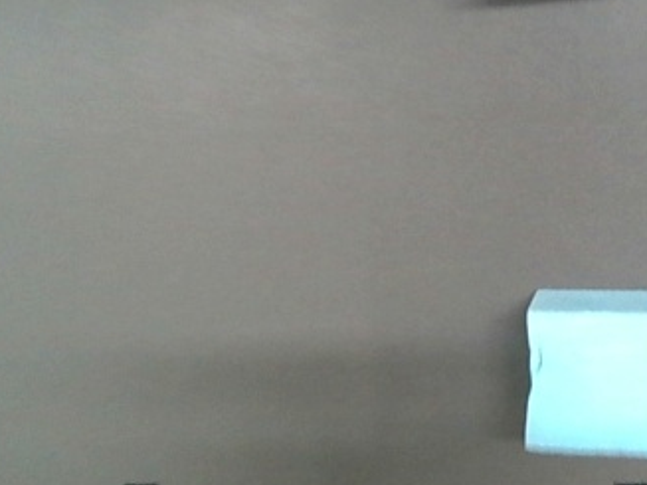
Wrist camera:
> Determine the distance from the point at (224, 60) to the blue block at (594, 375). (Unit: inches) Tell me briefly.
Around 10 inches, point to point.
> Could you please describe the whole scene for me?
The photo shows a mostly bare, greyish-brown surface with a soft, darker shadowy band across its lower part. A pale blue-green, block-like object enters from the lower right and is cut off by the edge of the frame. A few small dark shapes just show at the top and bottom edges, and the image is slightly blurry.
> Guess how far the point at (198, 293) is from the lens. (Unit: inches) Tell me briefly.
Roughly 17 inches from the viewpoint.
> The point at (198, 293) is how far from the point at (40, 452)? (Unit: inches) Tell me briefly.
About 6 inches apart.
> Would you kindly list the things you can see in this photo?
I can see a pale, block-like object at the right edge, a plain flat surface, and small dark shapes at the top and bottom edges.
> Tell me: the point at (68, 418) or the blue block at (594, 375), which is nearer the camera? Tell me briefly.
The blue block at (594, 375) is nearer.
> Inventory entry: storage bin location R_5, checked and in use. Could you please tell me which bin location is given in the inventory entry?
Bin location R_5.
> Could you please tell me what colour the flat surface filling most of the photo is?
It is a dull greyish brown.
